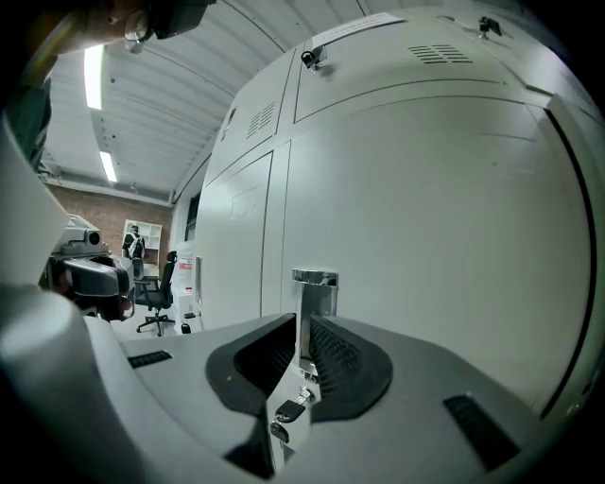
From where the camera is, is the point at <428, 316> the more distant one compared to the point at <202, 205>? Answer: no
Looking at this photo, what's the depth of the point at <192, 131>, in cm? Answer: About 139.2 centimetres.
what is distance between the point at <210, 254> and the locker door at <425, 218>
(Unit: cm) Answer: Approximately 29.3 centimetres.
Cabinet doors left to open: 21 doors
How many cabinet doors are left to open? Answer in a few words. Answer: 21 doors
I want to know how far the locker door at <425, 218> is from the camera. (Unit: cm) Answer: Approximately 6.9 centimetres.
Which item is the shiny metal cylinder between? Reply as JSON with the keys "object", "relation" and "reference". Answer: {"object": "shiny metal cylinder", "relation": "between", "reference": "black ridged gripper pads"}
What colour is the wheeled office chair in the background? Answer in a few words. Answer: Black
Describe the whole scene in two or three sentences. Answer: A wide-angle wrist view shows a gripper with black ridged pads holding a shiny metal cylinder, with keys below it, in front of large pale metal cabinet doors. In the background on the left are an office chair, some equipment and a white shelf against a brick wall. Bright strip lights hang from a ribbed white ceiling.
